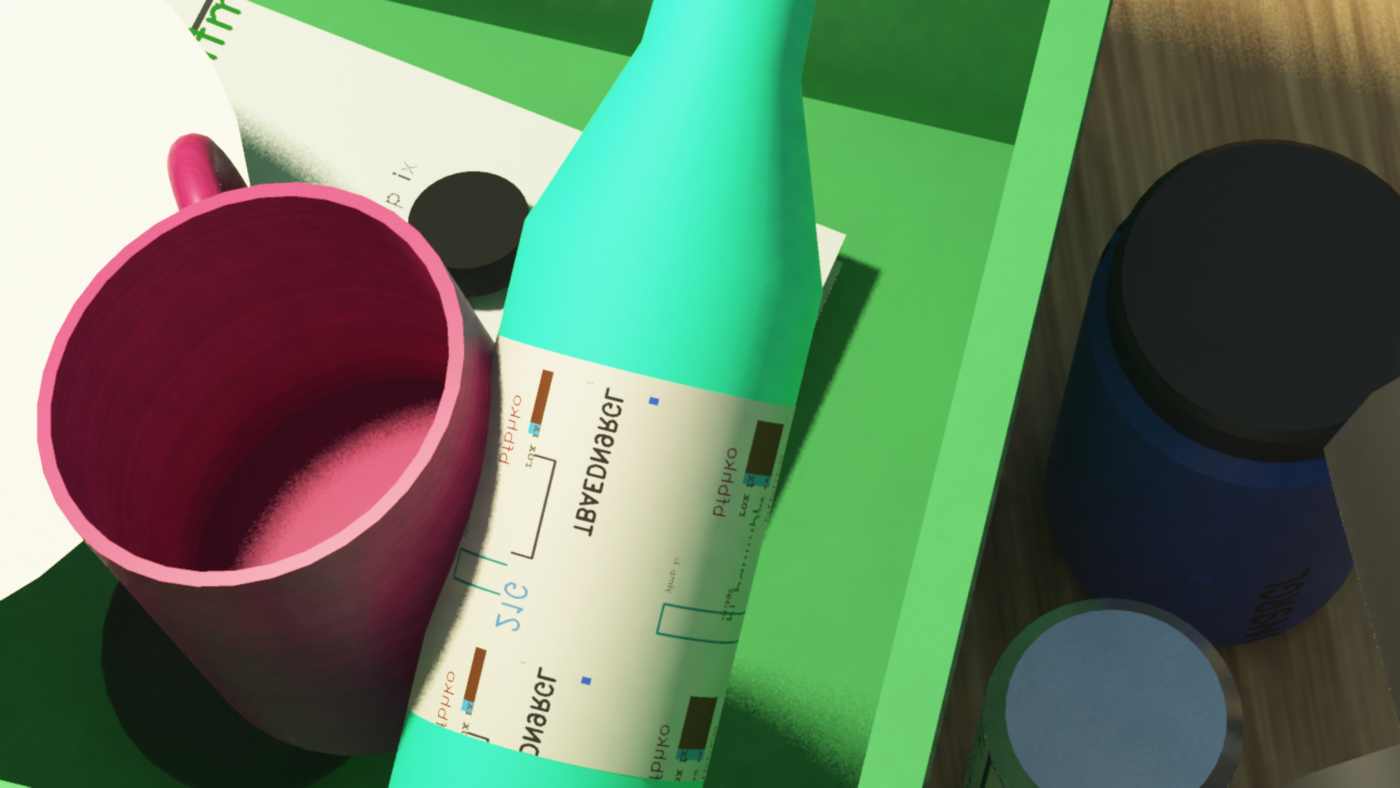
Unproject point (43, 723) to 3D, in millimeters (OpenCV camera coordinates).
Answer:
(-152, 77, 1035)

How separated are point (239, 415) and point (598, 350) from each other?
0.393 ft

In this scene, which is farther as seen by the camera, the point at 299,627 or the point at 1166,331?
the point at 1166,331

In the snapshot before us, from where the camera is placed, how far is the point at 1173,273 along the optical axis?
949 mm

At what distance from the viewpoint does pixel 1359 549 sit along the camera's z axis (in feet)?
2.266

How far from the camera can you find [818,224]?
1.069 m

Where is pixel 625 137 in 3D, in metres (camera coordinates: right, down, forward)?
(-0.014, -0.049, 0.853)

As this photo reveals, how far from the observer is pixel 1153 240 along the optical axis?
95.2cm

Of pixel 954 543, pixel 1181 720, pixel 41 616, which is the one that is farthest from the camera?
pixel 41 616

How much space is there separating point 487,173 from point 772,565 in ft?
0.378

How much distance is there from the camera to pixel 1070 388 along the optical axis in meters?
1.003

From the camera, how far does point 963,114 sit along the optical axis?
42.88 inches

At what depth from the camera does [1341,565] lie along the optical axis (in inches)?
40.33

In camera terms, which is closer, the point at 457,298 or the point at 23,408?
the point at 457,298

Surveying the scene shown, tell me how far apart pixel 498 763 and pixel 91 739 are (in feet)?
0.698

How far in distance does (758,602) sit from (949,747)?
5.6 centimetres

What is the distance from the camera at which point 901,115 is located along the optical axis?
109.8 cm
